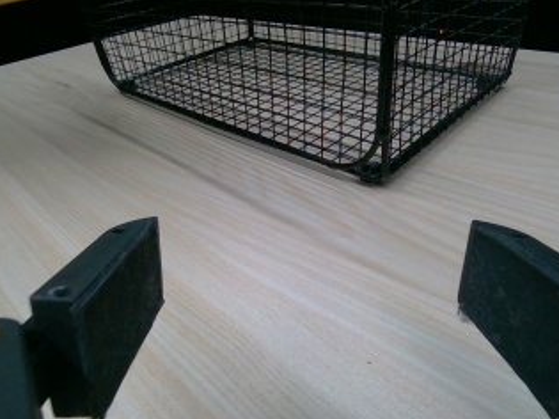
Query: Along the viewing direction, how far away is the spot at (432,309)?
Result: Looks like 6.2 inches.
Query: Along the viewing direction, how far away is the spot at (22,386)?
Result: Looks like 1.8 inches.
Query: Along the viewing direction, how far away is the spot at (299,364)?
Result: Looks like 5.6 inches.
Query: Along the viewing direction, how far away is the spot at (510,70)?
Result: Looks like 12.9 inches.
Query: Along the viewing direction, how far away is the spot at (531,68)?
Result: Looks like 14.1 inches.
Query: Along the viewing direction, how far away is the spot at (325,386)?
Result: Looks like 5.3 inches.
